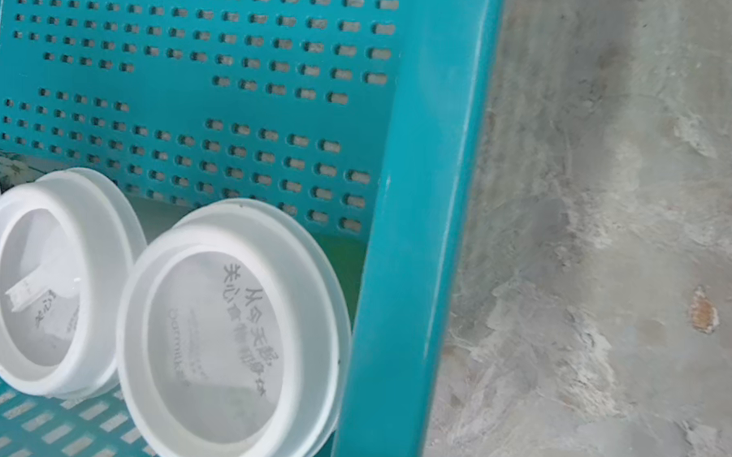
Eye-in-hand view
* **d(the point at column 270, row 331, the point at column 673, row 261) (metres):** 0.126
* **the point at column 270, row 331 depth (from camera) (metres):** 0.153
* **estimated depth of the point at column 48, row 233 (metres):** 0.190
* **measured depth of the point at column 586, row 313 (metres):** 0.185
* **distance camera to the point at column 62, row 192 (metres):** 0.183
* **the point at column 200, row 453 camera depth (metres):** 0.160
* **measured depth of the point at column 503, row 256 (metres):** 0.197
